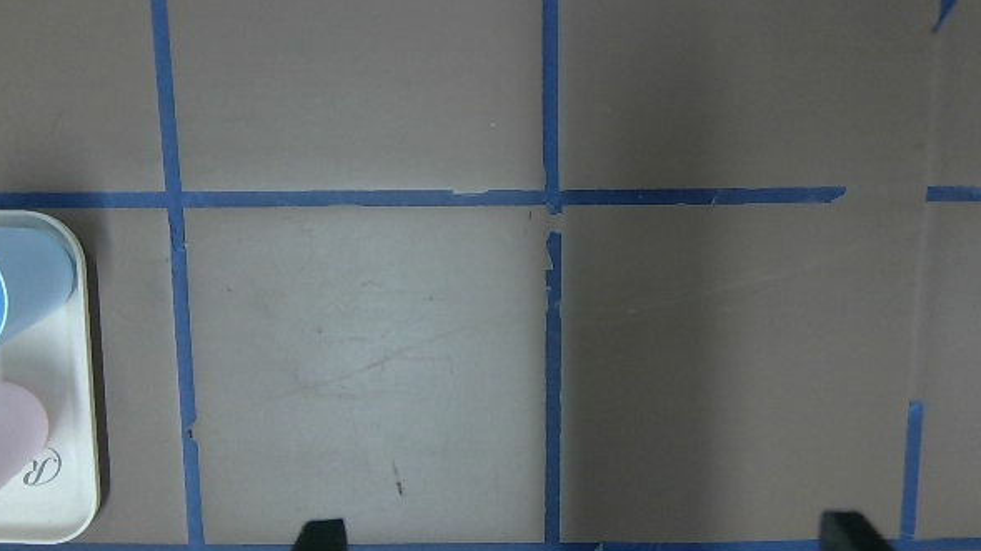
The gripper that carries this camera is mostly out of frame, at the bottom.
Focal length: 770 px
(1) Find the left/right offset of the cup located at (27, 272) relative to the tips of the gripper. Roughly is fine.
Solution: 298 millimeters to the left
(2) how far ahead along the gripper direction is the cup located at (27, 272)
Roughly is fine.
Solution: 284 millimeters
